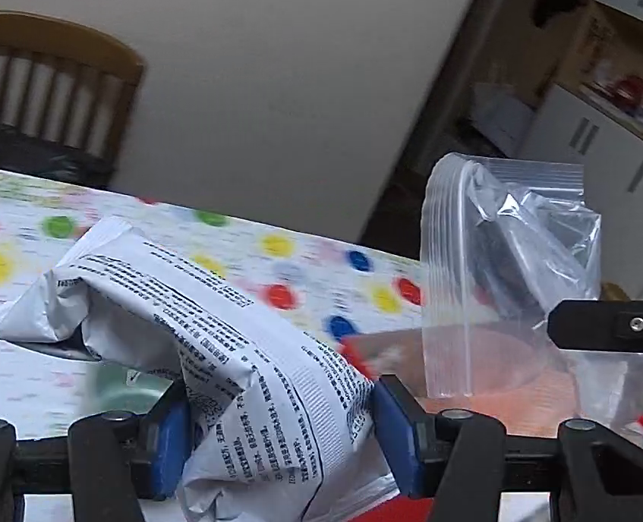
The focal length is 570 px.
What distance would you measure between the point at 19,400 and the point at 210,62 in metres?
1.003

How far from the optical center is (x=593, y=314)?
16.3 centimetres

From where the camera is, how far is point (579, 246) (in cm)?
20.0

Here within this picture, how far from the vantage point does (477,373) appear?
0.188 m

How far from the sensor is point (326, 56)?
4.184 ft

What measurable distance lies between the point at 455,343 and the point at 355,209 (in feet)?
4.572

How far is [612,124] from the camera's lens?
2.182 m

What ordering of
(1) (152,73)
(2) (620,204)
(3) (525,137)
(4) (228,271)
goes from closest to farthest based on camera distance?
(4) (228,271)
(1) (152,73)
(2) (620,204)
(3) (525,137)

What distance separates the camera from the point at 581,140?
7.634ft

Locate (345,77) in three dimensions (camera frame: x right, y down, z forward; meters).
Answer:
(0.060, -0.441, 1.321)

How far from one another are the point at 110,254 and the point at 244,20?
3.822 feet

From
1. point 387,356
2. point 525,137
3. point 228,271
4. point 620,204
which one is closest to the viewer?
point 387,356

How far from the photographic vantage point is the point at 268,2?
1.155m

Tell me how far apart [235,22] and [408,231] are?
5.785 ft

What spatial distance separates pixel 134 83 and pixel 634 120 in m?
2.224

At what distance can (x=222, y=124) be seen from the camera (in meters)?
1.295

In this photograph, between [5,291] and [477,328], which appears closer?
[477,328]

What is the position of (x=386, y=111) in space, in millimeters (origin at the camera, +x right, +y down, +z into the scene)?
(167, -381, 1413)

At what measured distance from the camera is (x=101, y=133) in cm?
114.1

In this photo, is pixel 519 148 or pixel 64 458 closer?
pixel 64 458

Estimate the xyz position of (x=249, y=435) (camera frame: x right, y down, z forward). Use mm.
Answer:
(-16, 38, 120)

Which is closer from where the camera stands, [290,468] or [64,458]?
[64,458]

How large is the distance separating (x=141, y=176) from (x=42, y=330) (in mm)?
1251
